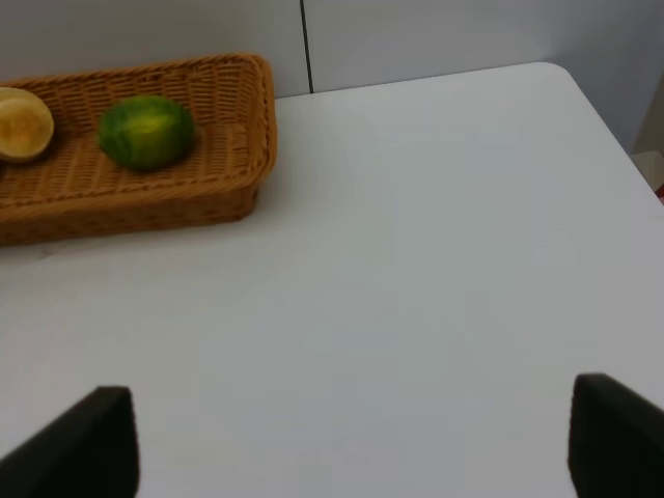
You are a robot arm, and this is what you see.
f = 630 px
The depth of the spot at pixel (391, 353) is four hundred thirty-nine millimetres.
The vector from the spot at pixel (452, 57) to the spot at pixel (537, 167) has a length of one hundred seventy-four millimetres.
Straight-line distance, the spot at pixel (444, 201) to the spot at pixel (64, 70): three hundred ninety-four millimetres.
